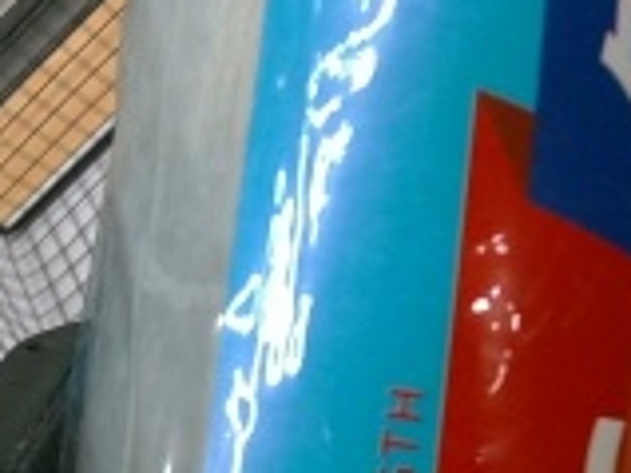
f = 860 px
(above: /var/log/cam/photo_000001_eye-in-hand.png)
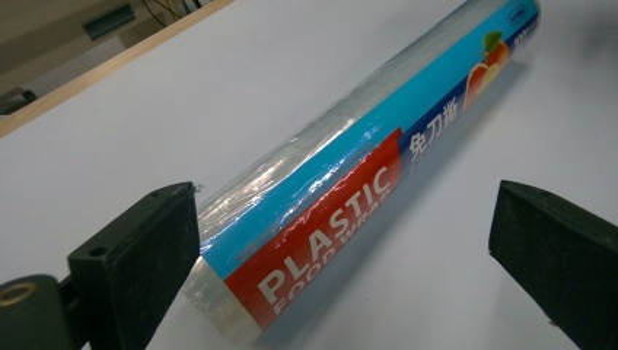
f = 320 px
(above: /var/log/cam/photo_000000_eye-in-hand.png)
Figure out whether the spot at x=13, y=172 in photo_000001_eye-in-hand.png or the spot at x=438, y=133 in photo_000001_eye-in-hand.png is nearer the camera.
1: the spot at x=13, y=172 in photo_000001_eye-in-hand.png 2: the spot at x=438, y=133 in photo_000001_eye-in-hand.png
2
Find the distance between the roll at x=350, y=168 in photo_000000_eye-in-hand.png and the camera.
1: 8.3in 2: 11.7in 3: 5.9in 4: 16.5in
3
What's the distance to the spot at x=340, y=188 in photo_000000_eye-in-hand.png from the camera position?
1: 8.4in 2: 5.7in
2
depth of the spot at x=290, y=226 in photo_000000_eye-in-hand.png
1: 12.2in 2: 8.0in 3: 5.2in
3
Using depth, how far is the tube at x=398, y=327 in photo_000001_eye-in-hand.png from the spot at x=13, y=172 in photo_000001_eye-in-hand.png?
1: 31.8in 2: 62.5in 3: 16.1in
3
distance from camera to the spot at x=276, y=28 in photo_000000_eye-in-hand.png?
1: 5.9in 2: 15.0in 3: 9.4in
2
